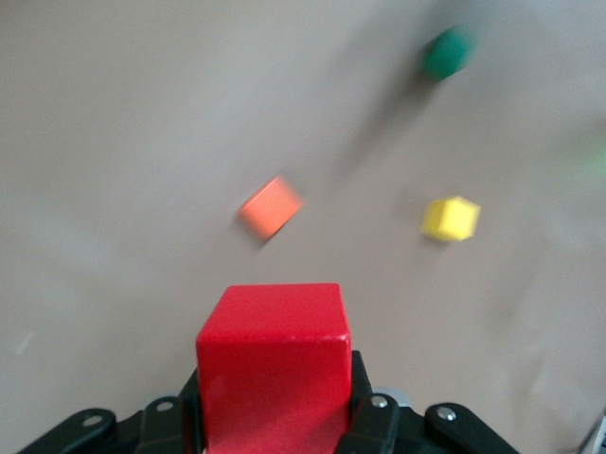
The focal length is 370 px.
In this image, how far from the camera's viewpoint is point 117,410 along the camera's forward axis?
418mm

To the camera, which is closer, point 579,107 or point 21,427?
point 21,427

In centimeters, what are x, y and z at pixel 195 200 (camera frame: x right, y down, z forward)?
(-13.9, -3.9, 46.3)

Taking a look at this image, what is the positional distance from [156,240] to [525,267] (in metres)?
0.616

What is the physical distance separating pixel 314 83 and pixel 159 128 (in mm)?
227

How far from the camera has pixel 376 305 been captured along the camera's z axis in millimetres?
545

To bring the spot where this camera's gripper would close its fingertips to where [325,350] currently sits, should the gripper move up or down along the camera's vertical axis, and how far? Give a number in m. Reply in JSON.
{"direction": "up", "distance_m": 0.024}

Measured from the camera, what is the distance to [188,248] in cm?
45.7

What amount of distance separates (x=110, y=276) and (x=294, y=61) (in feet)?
1.234

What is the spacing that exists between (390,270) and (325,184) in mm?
164

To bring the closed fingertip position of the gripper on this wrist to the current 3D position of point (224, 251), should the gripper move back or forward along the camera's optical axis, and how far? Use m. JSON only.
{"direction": "forward", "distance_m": 0.308}

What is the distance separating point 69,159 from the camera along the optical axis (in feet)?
1.365

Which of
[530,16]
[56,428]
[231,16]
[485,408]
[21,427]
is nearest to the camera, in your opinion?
[56,428]

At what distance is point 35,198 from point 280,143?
0.975 feet

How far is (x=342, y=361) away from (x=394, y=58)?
1.896 ft

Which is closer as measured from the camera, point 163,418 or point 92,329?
point 163,418

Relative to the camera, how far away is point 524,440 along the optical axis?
0.630m

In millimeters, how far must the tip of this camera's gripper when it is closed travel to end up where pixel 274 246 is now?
336

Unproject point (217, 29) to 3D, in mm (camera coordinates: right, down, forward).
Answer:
(-118, -269, 485)

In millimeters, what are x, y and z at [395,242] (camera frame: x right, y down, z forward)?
(137, 18, 564)

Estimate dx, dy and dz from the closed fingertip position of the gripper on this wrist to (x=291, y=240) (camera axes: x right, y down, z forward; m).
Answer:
(-0.010, -0.049, 0.340)

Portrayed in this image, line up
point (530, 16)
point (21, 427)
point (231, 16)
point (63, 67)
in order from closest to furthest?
1. point (21, 427)
2. point (63, 67)
3. point (231, 16)
4. point (530, 16)

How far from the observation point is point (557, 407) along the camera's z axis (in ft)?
2.176

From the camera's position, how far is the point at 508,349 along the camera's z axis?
0.630 m

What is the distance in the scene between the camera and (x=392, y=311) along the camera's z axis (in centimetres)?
55.4

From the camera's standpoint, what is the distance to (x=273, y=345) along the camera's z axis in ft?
0.389

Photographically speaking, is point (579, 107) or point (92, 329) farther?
point (579, 107)
